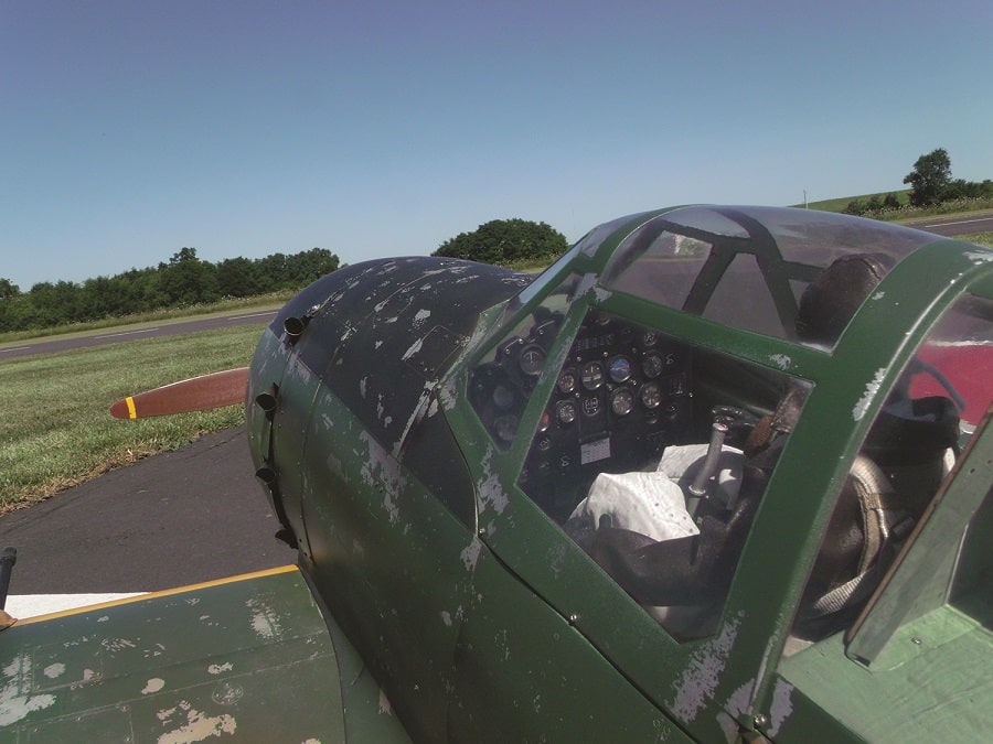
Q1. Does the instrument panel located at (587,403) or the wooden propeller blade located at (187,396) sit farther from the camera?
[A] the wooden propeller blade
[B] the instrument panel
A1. [A] the wooden propeller blade

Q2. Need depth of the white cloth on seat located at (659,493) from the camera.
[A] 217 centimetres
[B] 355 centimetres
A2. [A] 217 centimetres

